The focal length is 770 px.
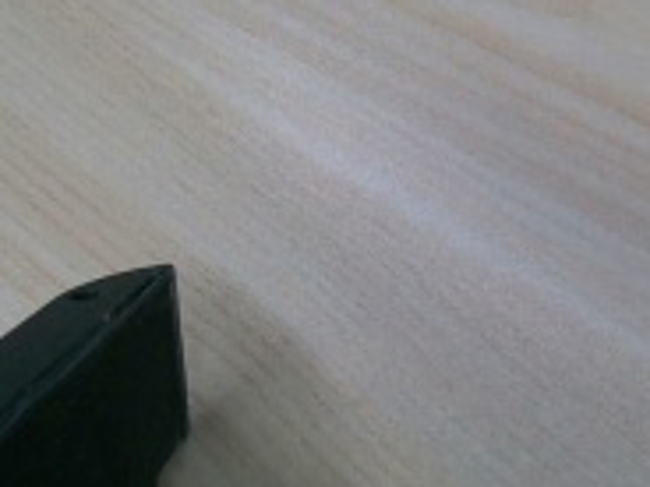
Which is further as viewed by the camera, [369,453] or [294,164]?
[294,164]

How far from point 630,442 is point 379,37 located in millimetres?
76

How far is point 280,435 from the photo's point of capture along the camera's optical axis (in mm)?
101

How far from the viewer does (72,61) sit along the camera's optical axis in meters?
0.136

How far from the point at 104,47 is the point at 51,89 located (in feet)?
0.036

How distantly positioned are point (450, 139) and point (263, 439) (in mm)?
52

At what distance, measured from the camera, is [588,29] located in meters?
0.123

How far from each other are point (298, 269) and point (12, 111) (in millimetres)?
56

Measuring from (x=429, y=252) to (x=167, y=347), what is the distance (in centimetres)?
4.2

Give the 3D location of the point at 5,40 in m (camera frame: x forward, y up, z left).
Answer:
(0.140, 0.034, 0.052)

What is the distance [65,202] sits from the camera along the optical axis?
0.123 meters

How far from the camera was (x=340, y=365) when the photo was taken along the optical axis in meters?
0.104

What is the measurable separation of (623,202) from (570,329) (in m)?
0.022

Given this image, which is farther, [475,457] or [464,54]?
[464,54]

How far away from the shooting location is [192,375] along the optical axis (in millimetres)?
107

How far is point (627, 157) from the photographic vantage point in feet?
0.365

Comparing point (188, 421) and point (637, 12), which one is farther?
point (637, 12)

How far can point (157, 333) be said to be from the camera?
0.264ft

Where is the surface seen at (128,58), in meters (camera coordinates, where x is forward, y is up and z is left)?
(0.134, 0.031, 0.031)

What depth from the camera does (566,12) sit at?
0.126 metres

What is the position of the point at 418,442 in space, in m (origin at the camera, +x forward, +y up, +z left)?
(0.098, -0.025, -0.012)
